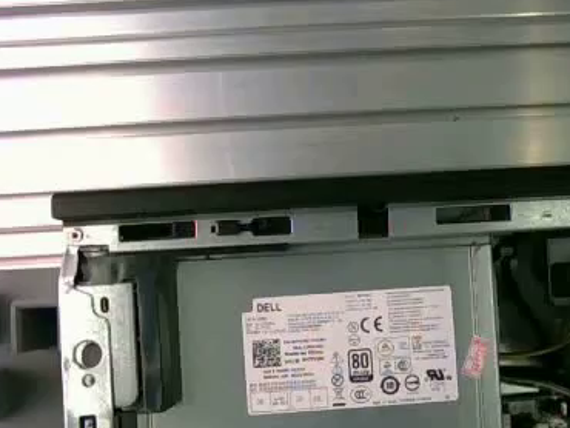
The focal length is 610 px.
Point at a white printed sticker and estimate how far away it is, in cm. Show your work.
Location: (372, 347)
Endpoints: (245, 357), (453, 343)
Span in pixels = √((453 − 245)² + (357 − 343)²) = 208 px
Real span ≈ 7.6 cm
Depth = focal length × real span / span in pixels = 610 × 7.6 / 208 = 22.3 cm
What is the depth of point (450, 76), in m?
0.387
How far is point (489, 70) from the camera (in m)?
0.388
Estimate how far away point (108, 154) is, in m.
0.381
